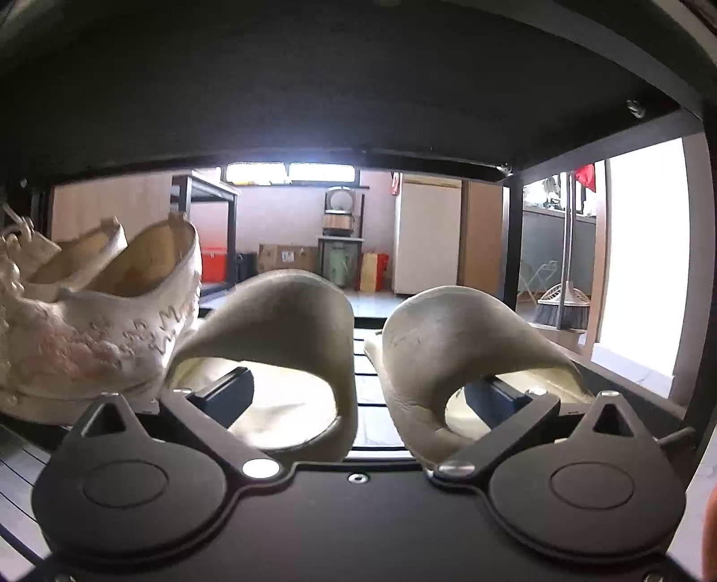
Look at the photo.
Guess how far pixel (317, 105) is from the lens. 0.22 m
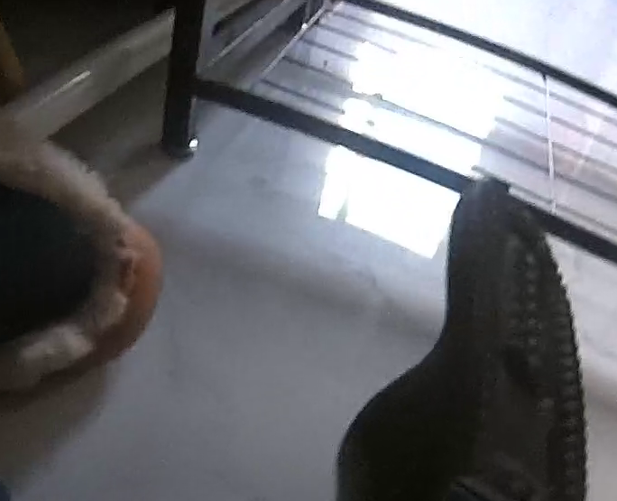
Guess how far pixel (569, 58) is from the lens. 0.96 m
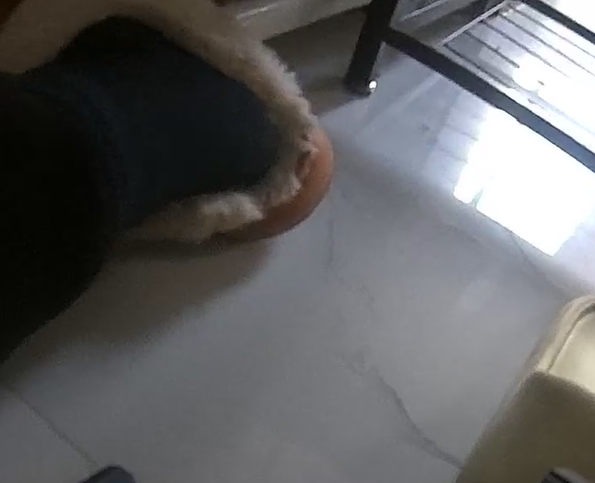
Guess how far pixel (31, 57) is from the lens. 0.28 m
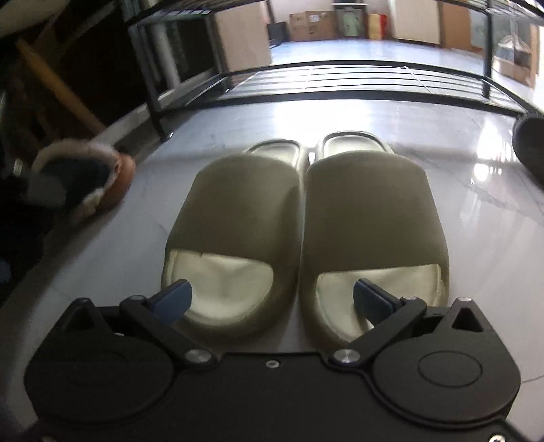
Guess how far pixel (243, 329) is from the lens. 0.15 m
